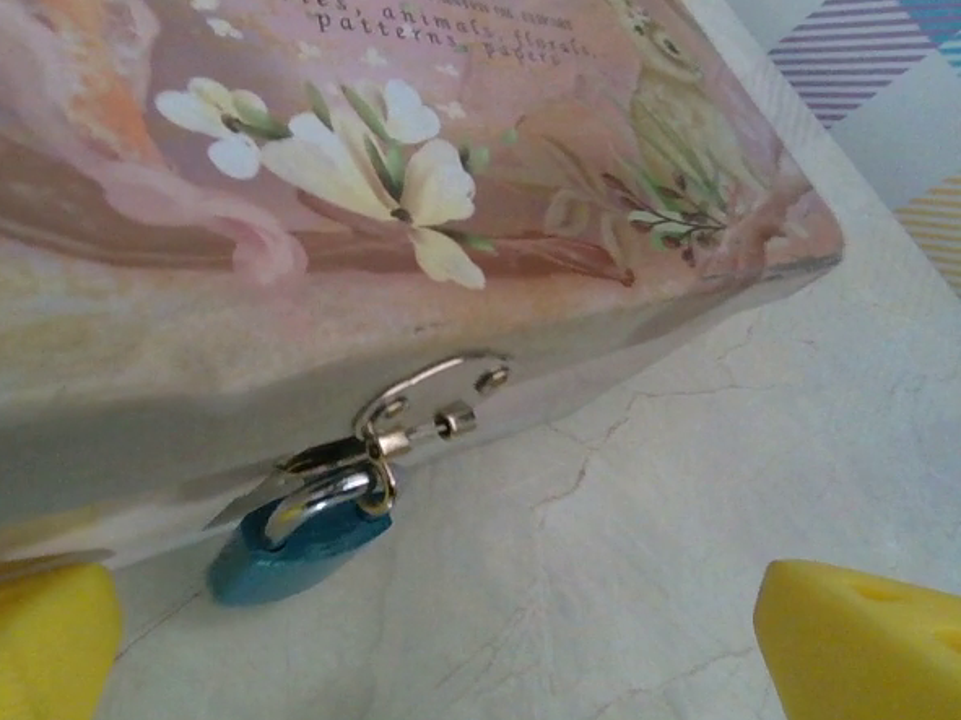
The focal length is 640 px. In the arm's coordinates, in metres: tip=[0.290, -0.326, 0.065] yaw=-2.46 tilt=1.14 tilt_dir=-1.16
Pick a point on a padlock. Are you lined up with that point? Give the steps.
Padlock: pixel (303, 533)
Going straight down, the gripper lands at: (315, 651)
Gap right in the picture ≈ -0.018 m
Gap up in the picture ≈ 0.009 m
Picture right, in the arm's axes = (cos(yaw), sin(yaw)) = (cos(-2.46), sin(-2.46)) = (-0.777, -0.630)
Picture up, in the arm's axes = (-sin(yaw), cos(yaw)) = (0.630, -0.777)
Move = gap right * picture right + gap up * picture up = -0.018 * (-0.777, -0.630) + 0.009 * (0.630, -0.777) = (0.020, 0.004) m
Target = tip + move = (0.290, -0.326) + (0.020, 0.004) = (0.310, -0.322) m
Distance to move = sqrt(0.020^2 + 0.004^2) = 0.02040 m
Lined up (within 0.02 m)? 0.02040 >= 0.02, so no
